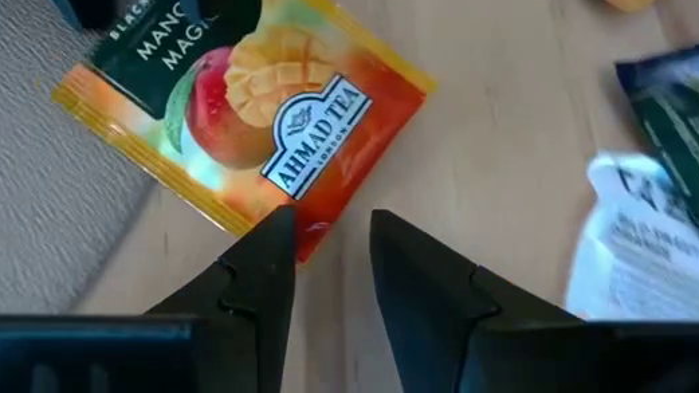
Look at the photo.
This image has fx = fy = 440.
I need to move sideways to line up with the orange mango tea packet at (258, 99), and the move is 2.1 cm left.
The orange mango tea packet at (258, 99) lies at roughly 10.9 cm from the camera.
In the end effector frame, the vertical misalignment between the approach axis and the orange mango tea packet at (258, 99) is 3.1 cm up.
